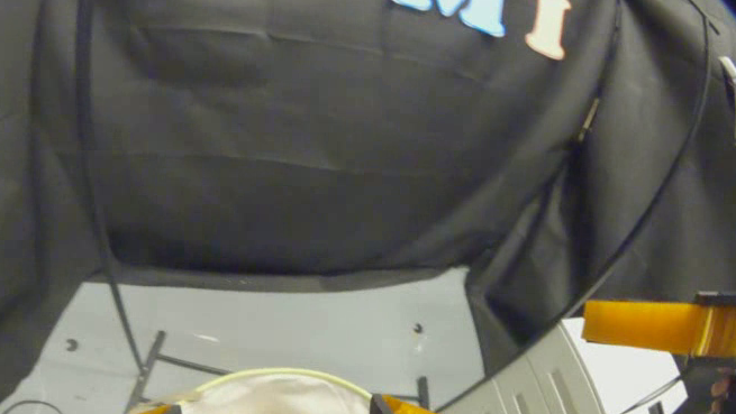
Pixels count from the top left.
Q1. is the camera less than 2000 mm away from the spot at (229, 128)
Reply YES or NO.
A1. YES

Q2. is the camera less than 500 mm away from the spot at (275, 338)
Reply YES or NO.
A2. NO

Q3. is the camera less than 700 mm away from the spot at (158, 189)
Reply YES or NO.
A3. NO

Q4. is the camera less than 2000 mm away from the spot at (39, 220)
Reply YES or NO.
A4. YES

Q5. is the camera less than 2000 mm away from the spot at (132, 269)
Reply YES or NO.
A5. YES

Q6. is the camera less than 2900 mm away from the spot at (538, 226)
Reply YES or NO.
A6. YES

